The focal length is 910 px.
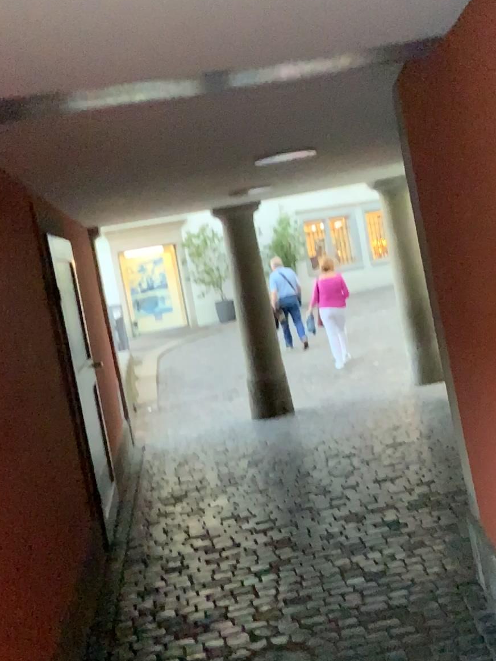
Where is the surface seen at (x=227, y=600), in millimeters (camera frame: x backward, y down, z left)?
(-3944, 1160, 86)

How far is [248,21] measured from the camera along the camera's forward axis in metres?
2.06

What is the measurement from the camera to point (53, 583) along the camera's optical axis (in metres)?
3.67

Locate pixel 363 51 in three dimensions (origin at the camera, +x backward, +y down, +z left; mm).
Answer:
(-2675, -832, -345)

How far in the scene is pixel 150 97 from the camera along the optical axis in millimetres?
3081

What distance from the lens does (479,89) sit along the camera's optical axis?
222cm

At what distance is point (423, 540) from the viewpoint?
4.27 m

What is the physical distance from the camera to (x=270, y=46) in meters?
2.41

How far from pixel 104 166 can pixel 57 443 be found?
4.58ft

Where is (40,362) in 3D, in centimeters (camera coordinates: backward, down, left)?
(-429, 15, 97)

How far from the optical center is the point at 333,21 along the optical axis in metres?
2.21

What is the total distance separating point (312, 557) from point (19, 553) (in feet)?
5.42

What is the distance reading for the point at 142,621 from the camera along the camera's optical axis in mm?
3866

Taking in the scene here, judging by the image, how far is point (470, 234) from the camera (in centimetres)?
262
